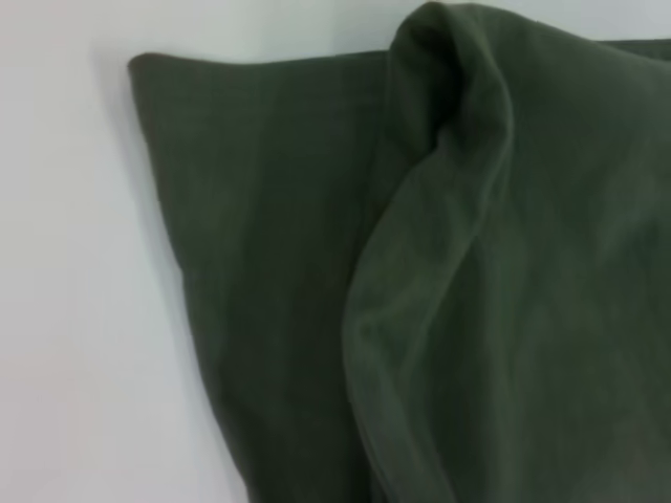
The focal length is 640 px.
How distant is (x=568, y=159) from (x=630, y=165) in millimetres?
28

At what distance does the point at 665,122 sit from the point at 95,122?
21.4 centimetres

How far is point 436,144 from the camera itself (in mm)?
205

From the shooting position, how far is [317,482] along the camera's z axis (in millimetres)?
188

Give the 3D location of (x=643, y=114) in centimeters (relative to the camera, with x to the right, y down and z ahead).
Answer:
(12.3, -5.5, 25.2)

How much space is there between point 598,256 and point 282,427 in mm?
137

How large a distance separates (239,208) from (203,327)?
39 millimetres

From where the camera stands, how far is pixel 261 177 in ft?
0.68

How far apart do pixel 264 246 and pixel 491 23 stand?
11.3cm

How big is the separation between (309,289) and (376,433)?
5.1 cm

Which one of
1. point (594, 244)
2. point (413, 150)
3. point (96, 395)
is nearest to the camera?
point (96, 395)

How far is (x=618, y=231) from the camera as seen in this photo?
0.25 meters

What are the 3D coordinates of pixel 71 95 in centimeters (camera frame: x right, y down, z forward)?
(-7.7, -4.8, 19.3)

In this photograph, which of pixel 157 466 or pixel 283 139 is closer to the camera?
pixel 157 466

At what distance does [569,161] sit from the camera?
240 mm

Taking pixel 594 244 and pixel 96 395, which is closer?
pixel 96 395

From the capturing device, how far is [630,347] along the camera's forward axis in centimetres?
24.2

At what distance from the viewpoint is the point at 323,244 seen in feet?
0.69

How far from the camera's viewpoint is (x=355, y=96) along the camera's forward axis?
0.752 feet

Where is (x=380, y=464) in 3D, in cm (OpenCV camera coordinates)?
(1.4, 5.6, 17.2)

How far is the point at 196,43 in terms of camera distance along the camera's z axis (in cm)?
21.4

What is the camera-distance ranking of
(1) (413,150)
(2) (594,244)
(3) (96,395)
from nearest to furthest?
1. (3) (96,395)
2. (1) (413,150)
3. (2) (594,244)

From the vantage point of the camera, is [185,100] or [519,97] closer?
[185,100]
